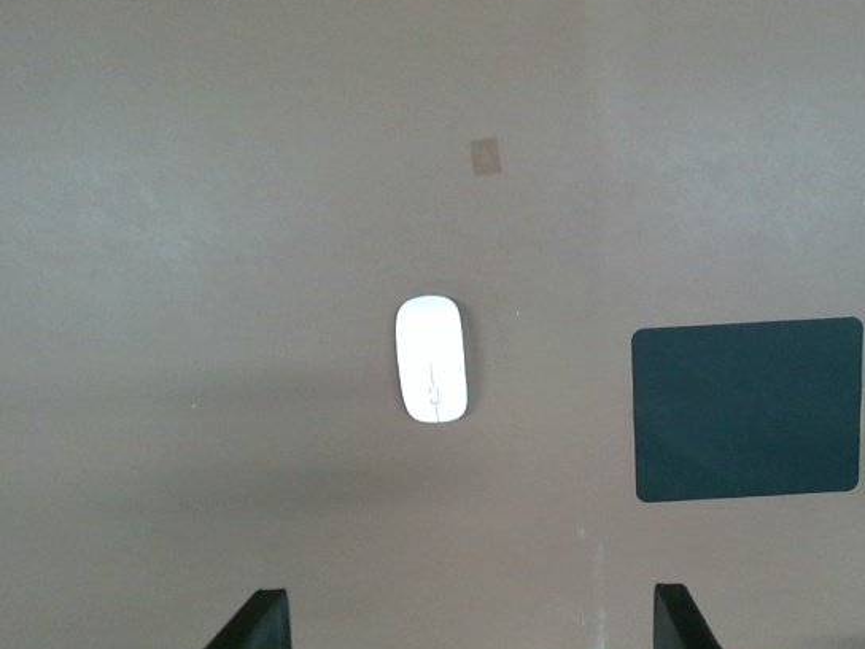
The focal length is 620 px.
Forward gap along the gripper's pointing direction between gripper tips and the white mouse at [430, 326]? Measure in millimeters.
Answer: Approximately 383 mm.
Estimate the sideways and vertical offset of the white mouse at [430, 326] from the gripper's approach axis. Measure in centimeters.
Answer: Go 6.4 cm left and 6.2 cm up.
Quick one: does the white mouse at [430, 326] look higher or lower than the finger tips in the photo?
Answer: In the photo, the white mouse at [430, 326] appears higher than the finger tips.
